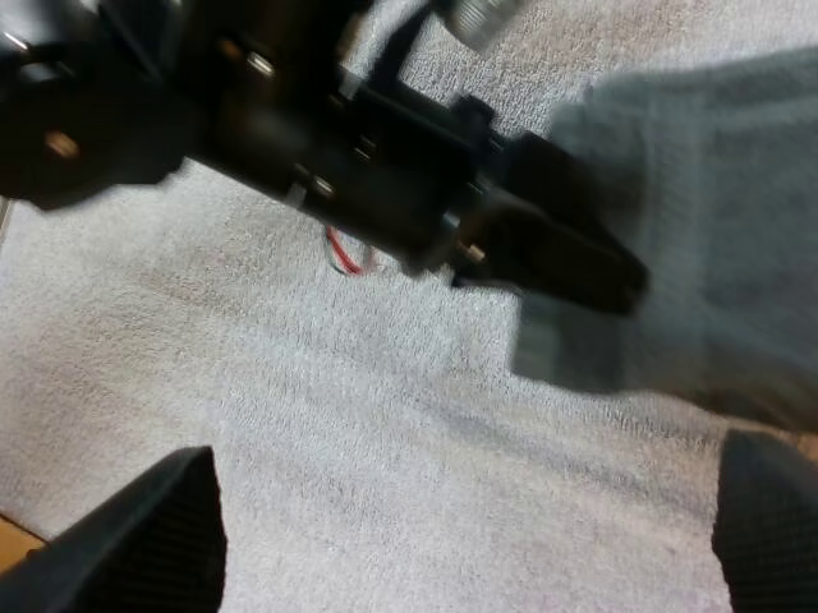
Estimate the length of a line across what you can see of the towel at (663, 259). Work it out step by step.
Physical span ≈ 16.5 cm
Edge pixels: (663, 72), (663, 392)
Apparent span = 392 - 72 = 320 px
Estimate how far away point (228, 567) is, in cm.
45.2
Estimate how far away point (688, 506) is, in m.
0.353
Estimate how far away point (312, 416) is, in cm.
45.0
